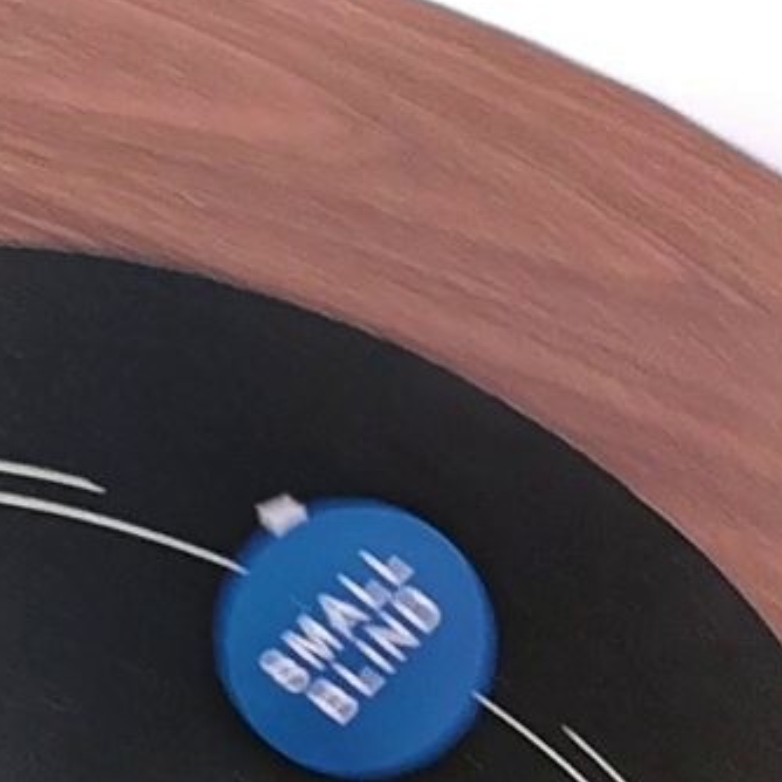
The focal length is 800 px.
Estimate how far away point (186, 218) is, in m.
0.157
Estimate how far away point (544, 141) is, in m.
0.173
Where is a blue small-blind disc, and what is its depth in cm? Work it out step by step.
Location: (354, 628)
Edge pixels: (295, 761), (417, 518)
Span in pixels = sqrt((417 - 295)**2 + (761 - 518)**2) = 272 px
Actual span ~ 4.8 cm
Distance = focal length * actual span / span in pixels = 800 * 4.8 / 272 = 14.1 cm
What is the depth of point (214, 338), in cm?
15.1
